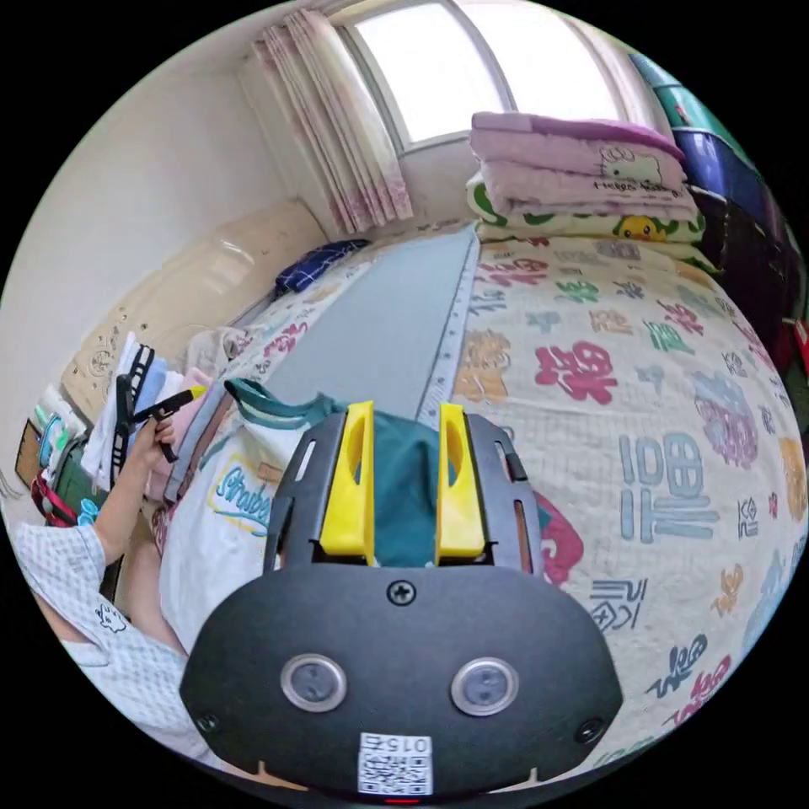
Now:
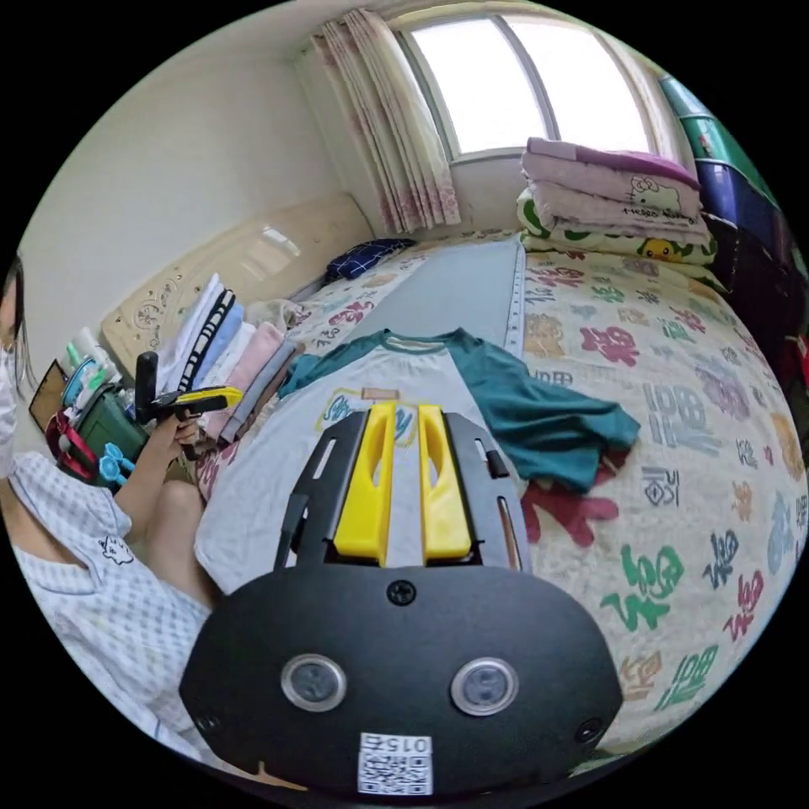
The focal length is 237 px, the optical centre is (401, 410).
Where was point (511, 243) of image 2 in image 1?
[465, 234]
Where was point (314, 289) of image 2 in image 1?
[263, 307]
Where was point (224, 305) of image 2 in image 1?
[142, 364]
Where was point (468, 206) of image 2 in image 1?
[421, 197]
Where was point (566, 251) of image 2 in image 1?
[527, 238]
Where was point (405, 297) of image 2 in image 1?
[336, 318]
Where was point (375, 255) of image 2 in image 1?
[324, 262]
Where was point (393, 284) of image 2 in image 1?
[332, 298]
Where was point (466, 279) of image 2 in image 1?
[405, 287]
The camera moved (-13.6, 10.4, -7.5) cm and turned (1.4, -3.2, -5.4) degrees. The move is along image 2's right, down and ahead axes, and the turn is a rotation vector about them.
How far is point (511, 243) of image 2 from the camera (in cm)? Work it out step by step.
Same point in image 1: (465, 234)
Lens distortion: too large to triangulate
Estimated depth ≈ 91.1 cm
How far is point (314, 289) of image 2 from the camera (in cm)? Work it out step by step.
Same point in image 1: (263, 307)
Lens distortion: too large to triangulate
Estimated depth ≈ 135.2 cm
